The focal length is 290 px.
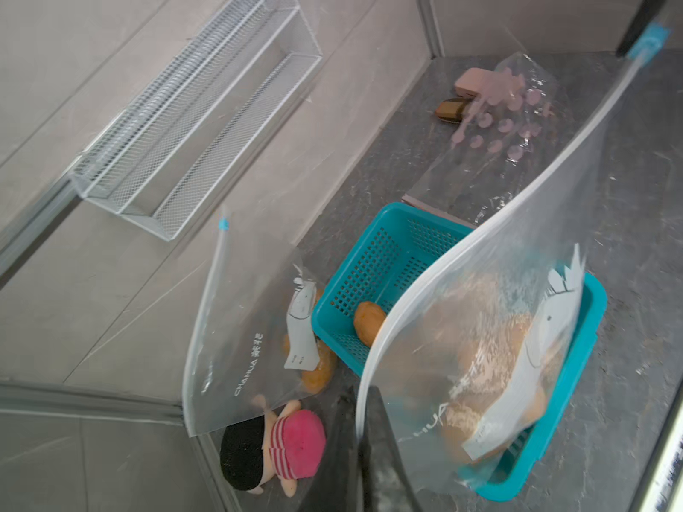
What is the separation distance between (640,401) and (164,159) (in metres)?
0.704

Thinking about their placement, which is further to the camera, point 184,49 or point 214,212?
point 214,212

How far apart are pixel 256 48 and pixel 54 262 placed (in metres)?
0.471

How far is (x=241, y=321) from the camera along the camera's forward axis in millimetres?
368

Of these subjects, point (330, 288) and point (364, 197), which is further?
point (364, 197)

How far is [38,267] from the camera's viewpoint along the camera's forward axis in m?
0.499

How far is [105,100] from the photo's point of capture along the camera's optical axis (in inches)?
18.37

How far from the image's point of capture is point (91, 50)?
1.439 feet

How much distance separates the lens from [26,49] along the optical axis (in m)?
0.402

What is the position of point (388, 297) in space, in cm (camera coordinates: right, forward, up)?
(9.5, 55.9, -7.4)

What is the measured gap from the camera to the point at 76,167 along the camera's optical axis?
1.481 feet

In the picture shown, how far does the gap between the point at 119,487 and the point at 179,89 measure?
0.631 m

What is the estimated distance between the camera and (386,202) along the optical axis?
2.229 feet

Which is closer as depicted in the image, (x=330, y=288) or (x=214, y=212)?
(x=330, y=288)

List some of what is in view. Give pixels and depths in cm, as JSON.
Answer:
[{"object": "plush doll", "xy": [292, 443], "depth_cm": 46.8}]

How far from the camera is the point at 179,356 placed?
714mm

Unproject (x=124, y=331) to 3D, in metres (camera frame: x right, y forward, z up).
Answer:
(-0.433, 0.618, -0.141)

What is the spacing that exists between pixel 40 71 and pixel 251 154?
314 millimetres
